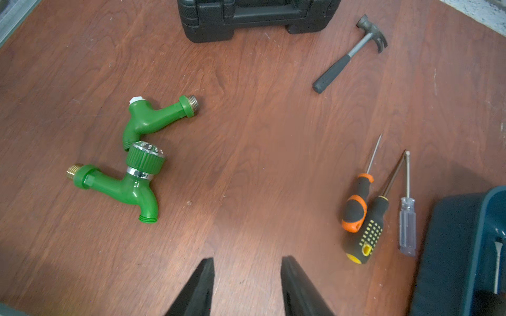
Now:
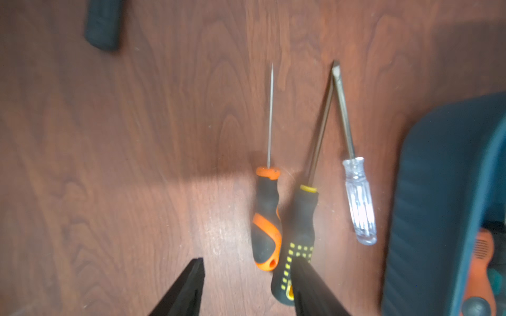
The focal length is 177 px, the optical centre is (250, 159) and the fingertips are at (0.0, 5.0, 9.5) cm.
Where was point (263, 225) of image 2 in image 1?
[359, 200]
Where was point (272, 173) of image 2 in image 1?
[370, 177]
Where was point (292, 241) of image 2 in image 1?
[372, 219]
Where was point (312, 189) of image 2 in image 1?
[386, 199]
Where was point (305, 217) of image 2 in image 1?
[381, 210]
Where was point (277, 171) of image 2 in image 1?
[373, 178]
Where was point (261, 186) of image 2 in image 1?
[361, 182]
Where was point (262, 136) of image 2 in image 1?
[364, 162]
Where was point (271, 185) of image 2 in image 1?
[367, 183]
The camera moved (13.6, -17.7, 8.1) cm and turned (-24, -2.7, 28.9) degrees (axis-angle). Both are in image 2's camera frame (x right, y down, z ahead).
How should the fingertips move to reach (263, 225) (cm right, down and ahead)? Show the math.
In image 1: (359, 200)
Lens distortion: small
With the camera's turn undone = (359, 200) rotated by (24, 2.7, -28.9) degrees = (365, 62)
Disparity in y = 62 − 225 = -163 px
Pixels from centre = 62 − 159 = -97 px
Depth = (focal length × move down − pixels from centre × move ahead) ÷ disparity = (177 × (-17.7) − (-97) × 8.1) ÷ (-163) = (-3132.9 − (-785.7)) ÷ (-163) = -2347.2 ÷ (-163) = 14.4 cm
Right of the camera ≈ 1.1 cm
Down from the camera ≈ 5.0 cm
From the fingertips = (right, down, depth) − fingertips = (1.1, 5.0, 14.4) − (0.0, 5.0, 9.5) = (1.1, 0.0, 4.9) cm
Between the fingers? no
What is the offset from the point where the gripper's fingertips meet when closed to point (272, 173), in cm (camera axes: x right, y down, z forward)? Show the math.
In image 1: (370, 177)
Lens distortion: small
With the camera's turn undone = (370, 177) rotated by (24, 2.7, -28.9) degrees = (371, 28)
Disparity in y = 28 − 173 = -145 px
Pixels from centre = 28 − 159 = -131 px
Depth = (focal length × move down − pixels from centre × move ahead) ÷ disparity = (177 × (-17.7) − (-131) × 8.1) ÷ (-145) = (-3132.9 − (-1061.1)) ÷ (-145) = -2071.8 ÷ (-145) = 14.3 cm
Right of the camera = (x − centre x) × depth ÷ focal length = (272 − 250) × 14.3 ÷ 177 = 1.8 cm
Down from the camera = (y − centre y) × depth ÷ focal length = (173 − 159) × 14.3 ÷ 177 = 1.1 cm
From the fingertips = (right, down, depth) − fingertips = (1.8, 1.1, 14.3) − (0.0, 5.0, 9.5) = (1.8, -3.9, 4.8) cm
Between the fingers? no
